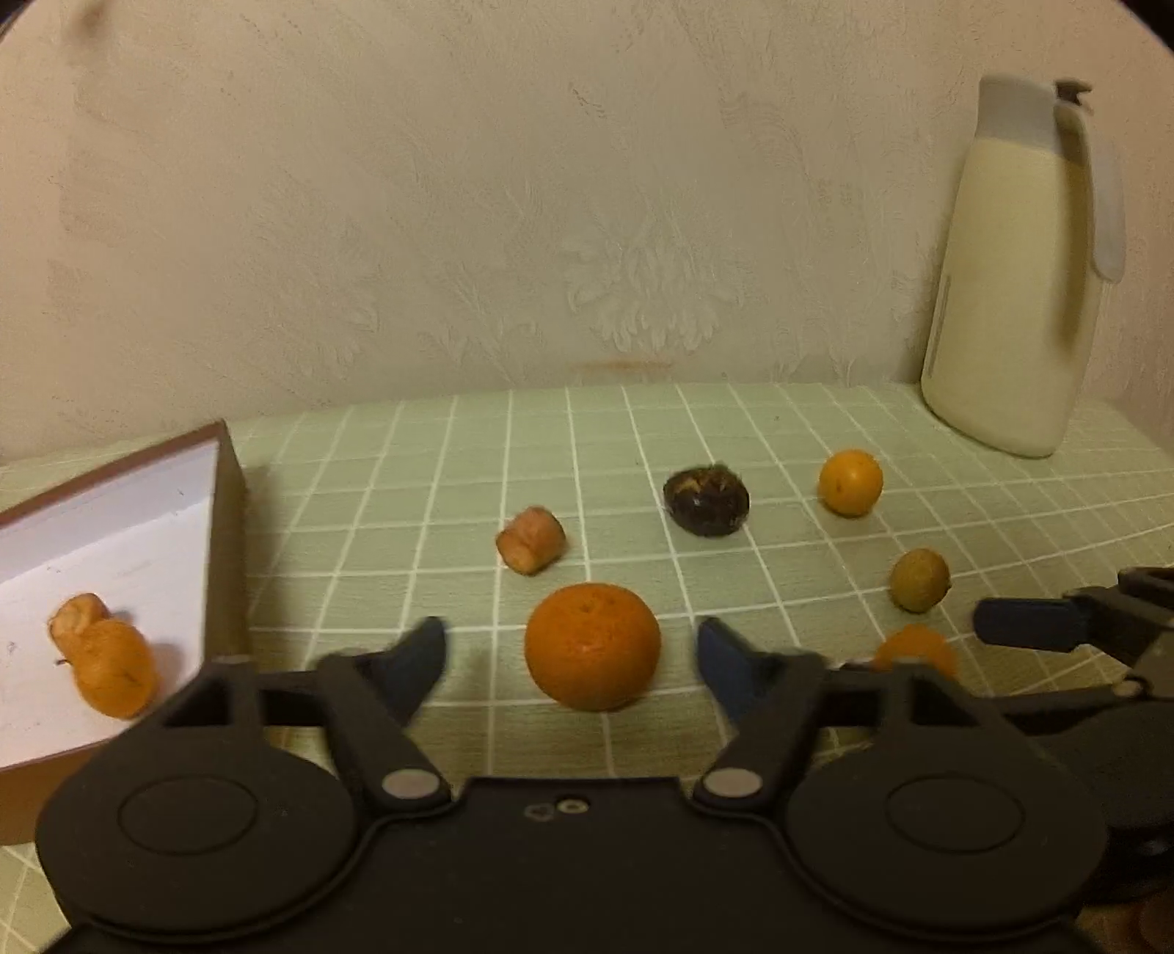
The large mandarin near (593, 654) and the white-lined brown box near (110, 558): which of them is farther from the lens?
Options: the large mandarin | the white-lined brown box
the white-lined brown box
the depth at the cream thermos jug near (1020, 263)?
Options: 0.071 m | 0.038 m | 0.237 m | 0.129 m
0.237 m
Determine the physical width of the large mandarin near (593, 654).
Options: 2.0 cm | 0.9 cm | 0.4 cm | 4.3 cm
4.3 cm
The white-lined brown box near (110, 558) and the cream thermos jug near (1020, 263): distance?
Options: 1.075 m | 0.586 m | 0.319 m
0.586 m
